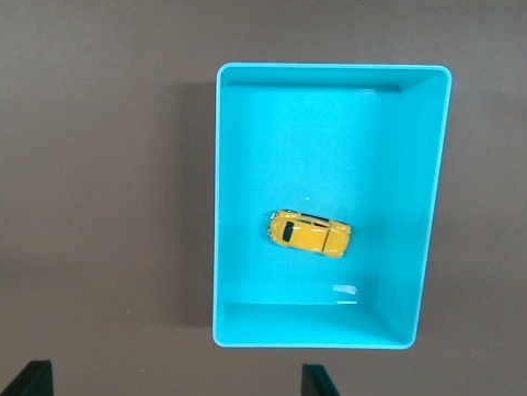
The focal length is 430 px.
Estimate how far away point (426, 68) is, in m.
0.41
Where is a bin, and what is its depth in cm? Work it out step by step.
Pixel: (324, 334)
Edges: (215, 204), (434, 208)
Apparent span = sqrt((434 - 215)^2 + (208 - 204)^2) = 219 px
True span: about 25.5 cm
Distance from the camera = focal length * true span / apparent span = 430 * 25.5 / 219 = 50.1 cm
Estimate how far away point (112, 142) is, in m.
0.54
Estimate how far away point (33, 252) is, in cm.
57.8
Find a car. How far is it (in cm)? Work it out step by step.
Pixel: (309, 233)
Edges: (269, 224), (348, 242)
Apparent span = sqrt((348 - 269)^2 + (242 - 224)^2) = 81 px
True span: about 10.3 cm
Distance from the camera = focal length * true span / apparent span = 430 * 10.3 / 81 = 54.7 cm
